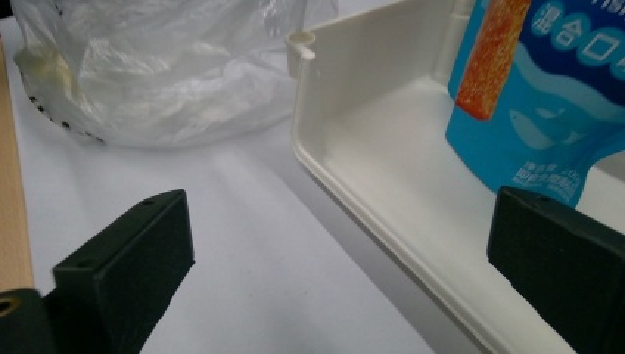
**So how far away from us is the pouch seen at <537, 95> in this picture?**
approximately 169 millimetres

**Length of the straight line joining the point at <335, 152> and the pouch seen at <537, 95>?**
approximately 129 millimetres

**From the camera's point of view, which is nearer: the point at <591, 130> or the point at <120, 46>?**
the point at <591, 130>

